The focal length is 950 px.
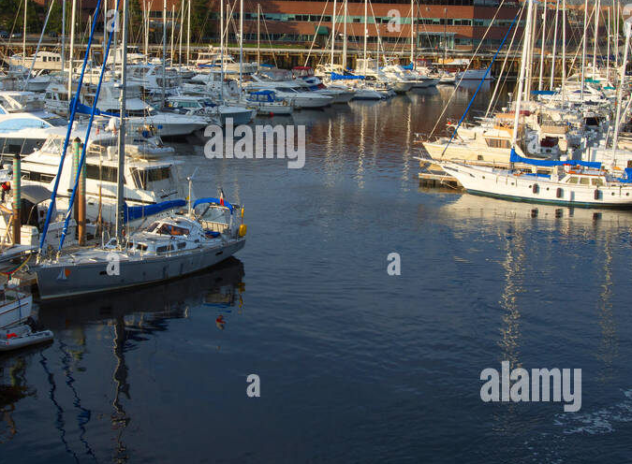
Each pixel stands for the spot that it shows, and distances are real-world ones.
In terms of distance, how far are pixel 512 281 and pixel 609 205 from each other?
52.9 ft

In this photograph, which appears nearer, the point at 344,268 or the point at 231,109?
the point at 344,268

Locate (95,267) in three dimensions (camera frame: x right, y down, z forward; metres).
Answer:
(-7.24, 1.15, 30.78)

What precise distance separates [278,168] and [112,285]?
94.4ft

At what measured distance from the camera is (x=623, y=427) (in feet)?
77.6

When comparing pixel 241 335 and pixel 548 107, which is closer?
pixel 241 335

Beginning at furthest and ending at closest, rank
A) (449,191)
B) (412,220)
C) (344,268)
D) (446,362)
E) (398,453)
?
(449,191) > (412,220) > (344,268) > (446,362) > (398,453)

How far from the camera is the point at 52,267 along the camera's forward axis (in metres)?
30.0

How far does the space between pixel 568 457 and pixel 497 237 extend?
71.2ft

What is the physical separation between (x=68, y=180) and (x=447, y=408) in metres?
23.6

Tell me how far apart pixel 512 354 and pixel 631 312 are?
6.57m

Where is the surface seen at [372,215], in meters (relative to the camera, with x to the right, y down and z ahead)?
(2.71, -0.81, 46.48)

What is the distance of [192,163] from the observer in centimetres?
6050

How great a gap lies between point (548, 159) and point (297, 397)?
33305 millimetres

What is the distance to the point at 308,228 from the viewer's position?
42.9 m

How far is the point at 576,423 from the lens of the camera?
2391 cm

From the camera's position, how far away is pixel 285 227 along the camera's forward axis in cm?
4298

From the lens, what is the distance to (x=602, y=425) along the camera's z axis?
2378 centimetres

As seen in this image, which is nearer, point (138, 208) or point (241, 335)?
point (241, 335)

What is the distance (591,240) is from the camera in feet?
141

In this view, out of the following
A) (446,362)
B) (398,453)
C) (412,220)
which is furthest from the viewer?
(412,220)

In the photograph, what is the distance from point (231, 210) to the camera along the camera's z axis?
37.6 metres

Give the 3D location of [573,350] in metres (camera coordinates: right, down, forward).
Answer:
(7.58, 3.48, 28.78)
